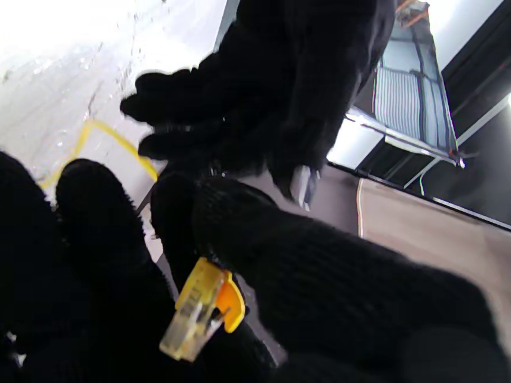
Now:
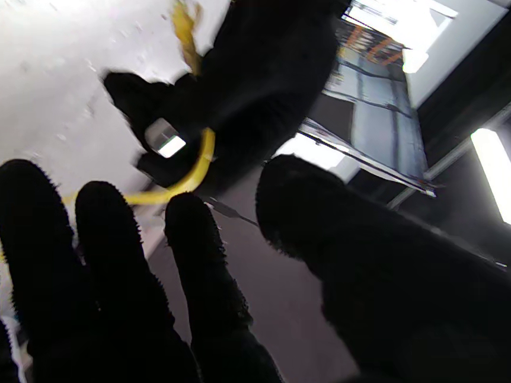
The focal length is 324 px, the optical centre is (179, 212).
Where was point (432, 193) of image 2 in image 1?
[461, 163]
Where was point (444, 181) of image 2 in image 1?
[476, 149]
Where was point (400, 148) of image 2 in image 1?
[426, 117]
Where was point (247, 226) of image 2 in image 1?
hidden
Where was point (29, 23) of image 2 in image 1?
[4, 26]
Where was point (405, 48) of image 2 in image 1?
[428, 6]
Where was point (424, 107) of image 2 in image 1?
[450, 67]
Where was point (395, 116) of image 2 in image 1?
[421, 82]
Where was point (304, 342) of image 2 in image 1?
hidden
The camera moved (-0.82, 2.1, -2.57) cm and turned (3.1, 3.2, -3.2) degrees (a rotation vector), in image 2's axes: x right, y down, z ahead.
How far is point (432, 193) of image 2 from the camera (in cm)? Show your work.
In image 1: (461, 163)
Lens distortion: small
Without the rotation = (461, 163) rotated by (-3.1, -3.2, 3.2) degrees = (431, 197)
Disparity in y = 197 - 193 = 4 px, too small to triangulate
Depth by eye: about 160.5 cm
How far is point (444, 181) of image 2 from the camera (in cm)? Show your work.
In image 1: (476, 149)
Lens distortion: small
Without the rotation = (476, 149) rotated by (-3.1, -3.2, 3.2) degrees = (445, 185)
Disparity in y = 185 - 181 = 4 px, too small to triangulate
Depth by eye: about 385.1 cm
